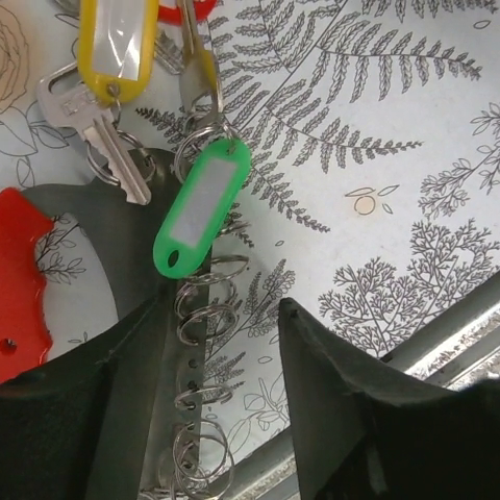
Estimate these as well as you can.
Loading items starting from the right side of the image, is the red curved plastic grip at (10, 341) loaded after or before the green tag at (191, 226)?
after

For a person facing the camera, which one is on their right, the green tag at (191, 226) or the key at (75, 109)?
the key

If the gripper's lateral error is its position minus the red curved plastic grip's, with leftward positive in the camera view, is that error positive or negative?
negative

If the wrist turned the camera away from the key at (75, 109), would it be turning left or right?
right

